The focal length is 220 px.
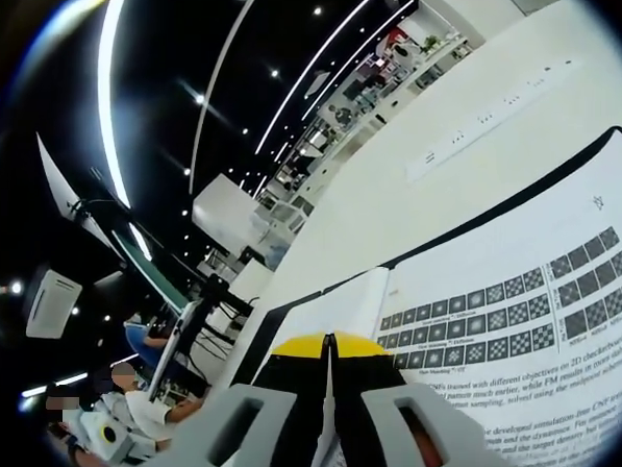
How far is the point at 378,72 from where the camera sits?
3557 mm

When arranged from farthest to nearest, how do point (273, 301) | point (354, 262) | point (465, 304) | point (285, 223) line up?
point (285, 223) → point (273, 301) → point (354, 262) → point (465, 304)

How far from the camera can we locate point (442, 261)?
0.343 feet

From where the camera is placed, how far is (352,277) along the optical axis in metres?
0.20

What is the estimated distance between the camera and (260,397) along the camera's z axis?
0.174ft

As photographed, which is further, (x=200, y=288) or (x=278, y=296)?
(x=200, y=288)

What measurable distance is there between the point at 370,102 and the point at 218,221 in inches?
178.84

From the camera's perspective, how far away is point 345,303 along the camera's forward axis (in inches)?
6.66

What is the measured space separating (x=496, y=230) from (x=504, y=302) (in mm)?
41

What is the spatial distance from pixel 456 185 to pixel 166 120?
11.391 ft

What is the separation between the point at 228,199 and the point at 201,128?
5.993ft

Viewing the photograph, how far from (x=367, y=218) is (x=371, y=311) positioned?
0.532 feet

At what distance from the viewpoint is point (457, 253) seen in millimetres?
97

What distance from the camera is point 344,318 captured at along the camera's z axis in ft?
0.51

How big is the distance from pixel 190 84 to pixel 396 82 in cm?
328.6

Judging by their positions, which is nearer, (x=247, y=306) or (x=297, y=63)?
(x=247, y=306)

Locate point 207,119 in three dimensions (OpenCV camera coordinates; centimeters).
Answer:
(-180.5, -196.2, 313.7)

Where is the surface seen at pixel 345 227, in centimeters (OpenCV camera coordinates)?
(5.1, -0.9, 32.4)

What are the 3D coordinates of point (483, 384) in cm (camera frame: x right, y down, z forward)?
(5.8, 5.1, 4.4)

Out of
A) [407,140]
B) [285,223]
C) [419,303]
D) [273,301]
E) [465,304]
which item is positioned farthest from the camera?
[285,223]

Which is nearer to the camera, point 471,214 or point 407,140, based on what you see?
point 471,214

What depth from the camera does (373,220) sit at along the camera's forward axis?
25.3 centimetres

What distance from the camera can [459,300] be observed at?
3.08 inches
